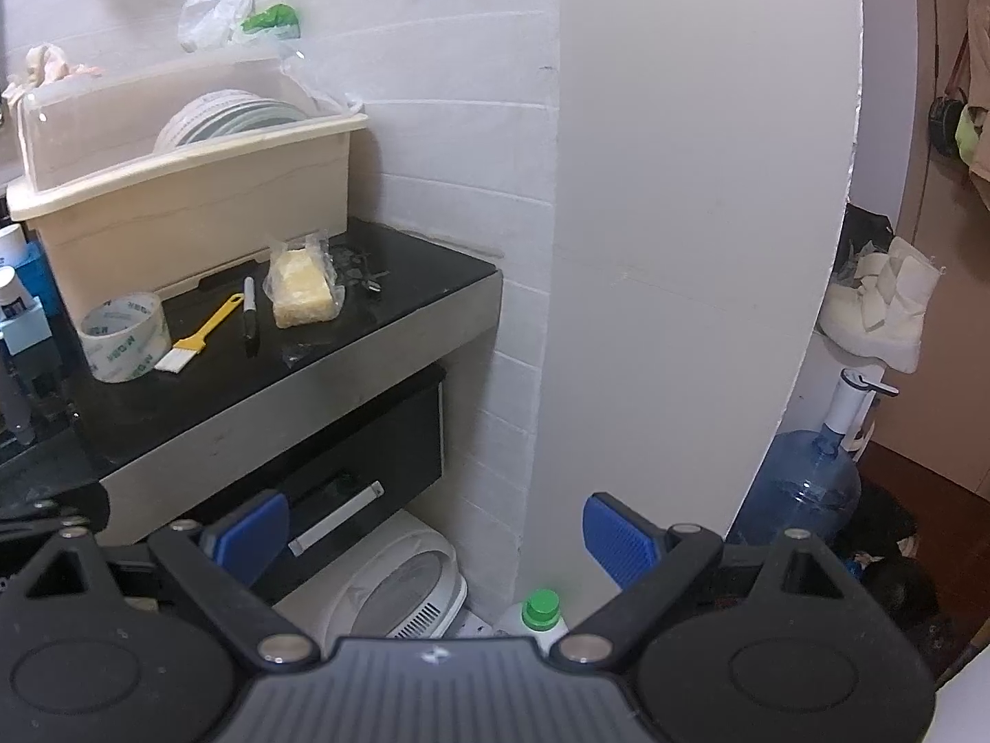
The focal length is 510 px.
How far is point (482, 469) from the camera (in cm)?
75.1
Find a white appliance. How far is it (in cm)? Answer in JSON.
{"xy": [398, 588], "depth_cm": 76.9}
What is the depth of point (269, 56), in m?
0.581
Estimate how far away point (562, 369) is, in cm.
56.8
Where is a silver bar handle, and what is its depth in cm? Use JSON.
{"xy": [336, 517], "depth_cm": 58.1}
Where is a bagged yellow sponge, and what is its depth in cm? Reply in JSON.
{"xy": [302, 285], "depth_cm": 45.9}
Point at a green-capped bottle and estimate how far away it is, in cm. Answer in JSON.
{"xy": [540, 612], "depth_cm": 70.3}
